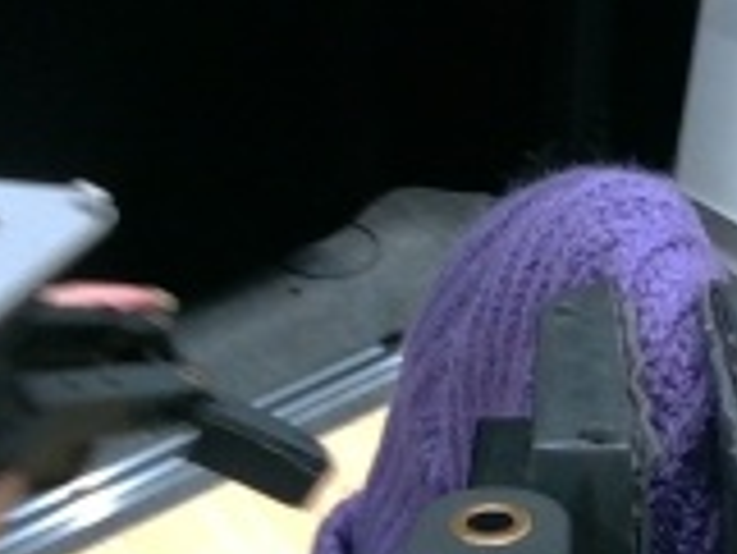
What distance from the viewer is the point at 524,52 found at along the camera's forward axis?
193.0 centimetres

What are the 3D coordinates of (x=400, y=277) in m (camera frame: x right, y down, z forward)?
(0.068, 0.000, 1.911)

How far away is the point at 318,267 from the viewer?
1966 mm

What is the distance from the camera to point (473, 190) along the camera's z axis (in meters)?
2.109

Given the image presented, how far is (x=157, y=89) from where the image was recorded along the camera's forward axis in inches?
63.67

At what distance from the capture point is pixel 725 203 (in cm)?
178.9

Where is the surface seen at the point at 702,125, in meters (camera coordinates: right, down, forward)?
(0.615, -0.281, 1.764)

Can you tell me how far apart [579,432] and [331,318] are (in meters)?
1.762

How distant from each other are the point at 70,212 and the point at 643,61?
4.368 ft

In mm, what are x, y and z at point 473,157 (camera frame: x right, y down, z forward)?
(219, -242, 2030)

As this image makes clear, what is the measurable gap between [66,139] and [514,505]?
5.227 ft

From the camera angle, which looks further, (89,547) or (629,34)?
(629,34)

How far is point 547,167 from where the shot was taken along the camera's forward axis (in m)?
1.643

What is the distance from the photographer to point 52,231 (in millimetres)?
250

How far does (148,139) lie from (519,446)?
5.317ft

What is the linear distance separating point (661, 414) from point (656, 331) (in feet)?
0.041

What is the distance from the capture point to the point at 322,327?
181.5 cm

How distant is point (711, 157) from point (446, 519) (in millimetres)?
1836

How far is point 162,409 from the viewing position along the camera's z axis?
29.1 centimetres
